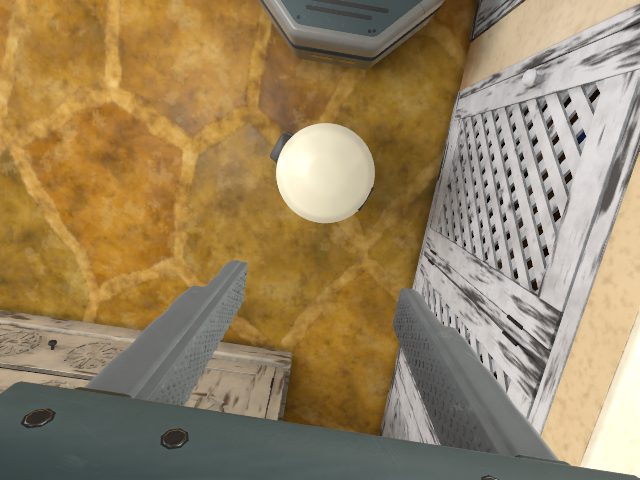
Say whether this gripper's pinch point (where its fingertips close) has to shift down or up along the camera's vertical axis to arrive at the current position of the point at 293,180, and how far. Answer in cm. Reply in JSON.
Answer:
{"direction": "up", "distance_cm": 17.9}

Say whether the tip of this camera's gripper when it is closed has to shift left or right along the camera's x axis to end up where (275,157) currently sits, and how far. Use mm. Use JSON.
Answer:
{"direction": "left", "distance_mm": 113}

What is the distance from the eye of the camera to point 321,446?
0.068 metres

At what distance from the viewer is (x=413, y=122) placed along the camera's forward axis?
4.013 feet

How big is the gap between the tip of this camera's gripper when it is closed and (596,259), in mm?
503

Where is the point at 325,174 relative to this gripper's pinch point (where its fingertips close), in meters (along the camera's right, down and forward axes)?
(0.013, -0.191, 0.674)

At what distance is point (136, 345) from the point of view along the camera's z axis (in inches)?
4.24

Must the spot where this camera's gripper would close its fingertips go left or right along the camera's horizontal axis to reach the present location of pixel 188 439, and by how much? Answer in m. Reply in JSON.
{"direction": "left", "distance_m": 0.024}

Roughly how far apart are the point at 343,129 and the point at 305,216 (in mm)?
235

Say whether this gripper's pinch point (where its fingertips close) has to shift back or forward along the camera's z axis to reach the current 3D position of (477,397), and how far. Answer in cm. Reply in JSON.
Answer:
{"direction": "back", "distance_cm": 9.5}

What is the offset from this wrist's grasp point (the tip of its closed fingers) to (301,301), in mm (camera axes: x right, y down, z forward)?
(-71, 203, 1165)

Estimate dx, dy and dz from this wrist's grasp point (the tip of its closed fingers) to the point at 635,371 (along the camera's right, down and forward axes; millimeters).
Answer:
(397, 135, 249)

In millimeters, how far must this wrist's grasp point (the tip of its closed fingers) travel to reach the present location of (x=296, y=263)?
1136

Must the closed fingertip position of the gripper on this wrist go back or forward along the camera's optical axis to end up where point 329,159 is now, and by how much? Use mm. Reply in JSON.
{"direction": "forward", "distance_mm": 667}

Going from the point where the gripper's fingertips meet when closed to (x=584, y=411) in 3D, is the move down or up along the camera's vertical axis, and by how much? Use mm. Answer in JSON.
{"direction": "down", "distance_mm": 207}

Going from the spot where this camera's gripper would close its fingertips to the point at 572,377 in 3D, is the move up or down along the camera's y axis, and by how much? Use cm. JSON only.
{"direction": "down", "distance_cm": 17.1}

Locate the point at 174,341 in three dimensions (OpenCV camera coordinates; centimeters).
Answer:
(-4.5, 3.2, 11.2)

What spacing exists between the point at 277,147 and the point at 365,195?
252 millimetres

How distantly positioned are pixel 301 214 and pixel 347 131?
23.6 cm

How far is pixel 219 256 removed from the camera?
1.333 metres
